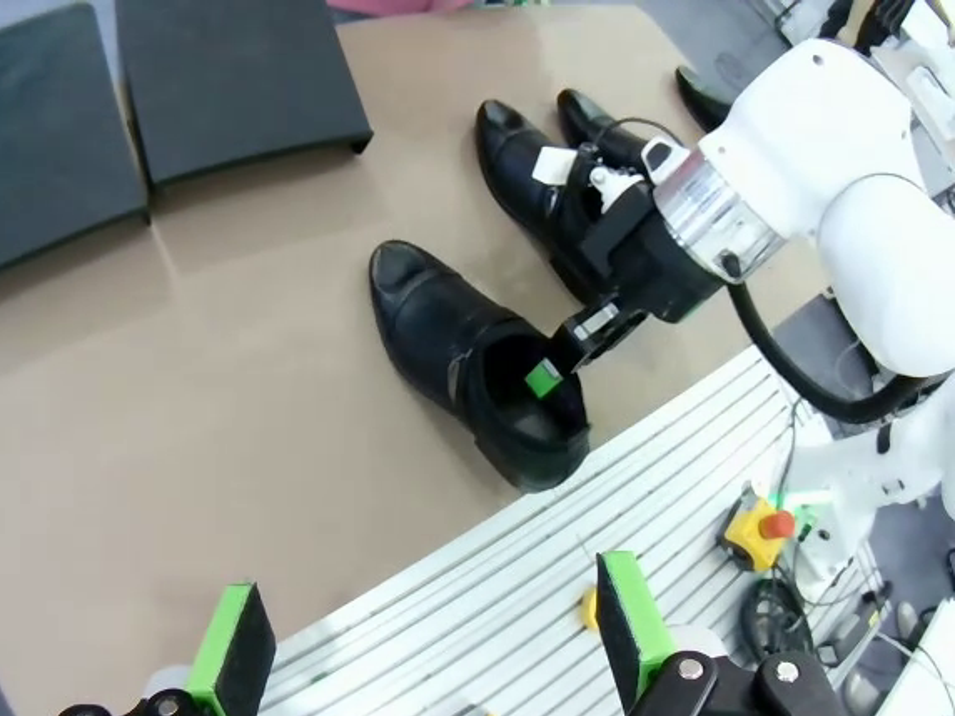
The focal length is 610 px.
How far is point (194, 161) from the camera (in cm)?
47.3
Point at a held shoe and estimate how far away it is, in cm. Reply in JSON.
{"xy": [471, 358], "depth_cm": 45.8}
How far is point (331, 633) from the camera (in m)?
0.60
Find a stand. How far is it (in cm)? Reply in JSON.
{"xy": [12, 141], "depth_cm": 40.4}
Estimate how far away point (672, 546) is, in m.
0.75
